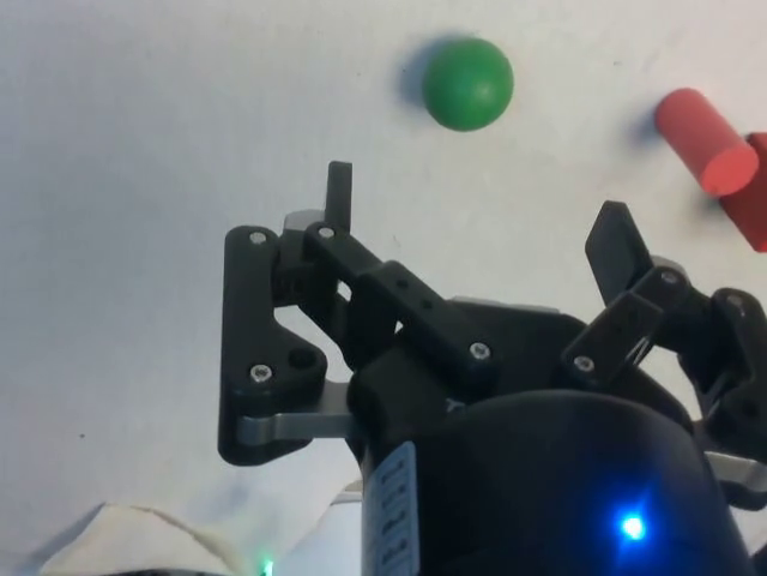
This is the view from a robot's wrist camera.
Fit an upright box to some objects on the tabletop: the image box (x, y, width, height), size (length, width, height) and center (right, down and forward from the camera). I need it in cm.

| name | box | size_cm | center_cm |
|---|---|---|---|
| green ball | [422, 38, 92, 93] | [3.9, 3.8, 4.0] | [3.9, -10.3, 35.8] |
| red cylinder | [654, 88, 105, 109] | [3.0, 2.7, 6.0] | [16.5, -7.8, 38.3] |

